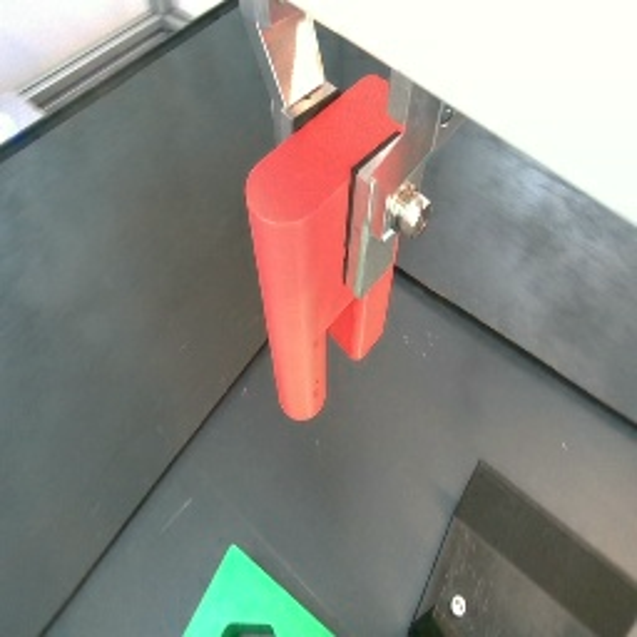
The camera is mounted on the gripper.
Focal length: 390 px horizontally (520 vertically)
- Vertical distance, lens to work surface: 323 millimeters
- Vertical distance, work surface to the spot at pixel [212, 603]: 49 millimeters
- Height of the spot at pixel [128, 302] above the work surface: 89 millimeters
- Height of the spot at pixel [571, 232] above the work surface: 78 millimeters
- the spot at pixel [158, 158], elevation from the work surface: 134 millimeters
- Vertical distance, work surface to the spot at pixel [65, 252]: 126 millimeters
